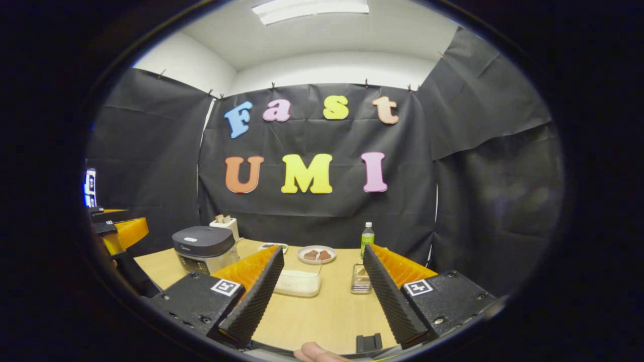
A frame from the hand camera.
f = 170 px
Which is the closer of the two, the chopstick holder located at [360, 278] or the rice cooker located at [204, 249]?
rice cooker

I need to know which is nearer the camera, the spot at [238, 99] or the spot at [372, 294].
spot at [372, 294]

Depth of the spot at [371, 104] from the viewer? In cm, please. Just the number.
115.1

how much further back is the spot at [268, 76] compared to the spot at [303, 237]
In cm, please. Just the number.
26.5

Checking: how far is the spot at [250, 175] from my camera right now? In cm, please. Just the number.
109.3

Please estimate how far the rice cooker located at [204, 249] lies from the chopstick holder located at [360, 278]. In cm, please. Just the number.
50.5

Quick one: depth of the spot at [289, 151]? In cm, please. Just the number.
113.1

